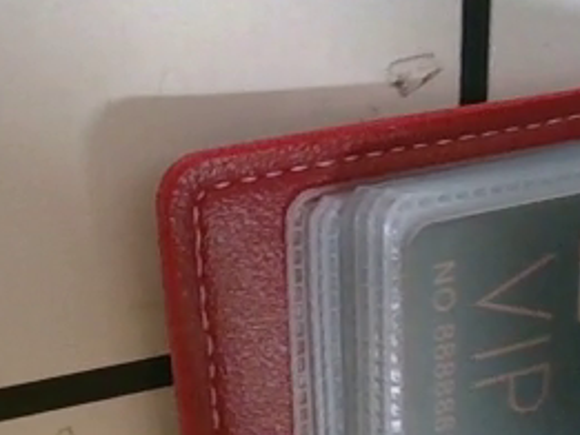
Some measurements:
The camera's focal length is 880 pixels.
Can you tell if the red card holder @ (227, 314) is more than 16 centimeters away from the camera?

No

Looking at this photo, what's the depth of the spot at pixel (441, 382)?

10.1 centimeters

What depth would a depth sensor at the camera report for the spot at pixel (223, 191)?

9.1 centimeters

Guess how far the spot at pixel (472, 211) is from the lens.

9.7 centimeters

how far away is the spot at pixel (201, 89) from the camera in this shot

9.2 centimeters

The spot at pixel (136, 12) is how far from the camera?

8.7 centimeters

Kindly provide the distance between the spot at pixel (441, 382) and the red card holder @ (227, 314).

2.7 centimeters

How much distance separates the camera from the spot at pixel (341, 322)?

9.7 centimeters

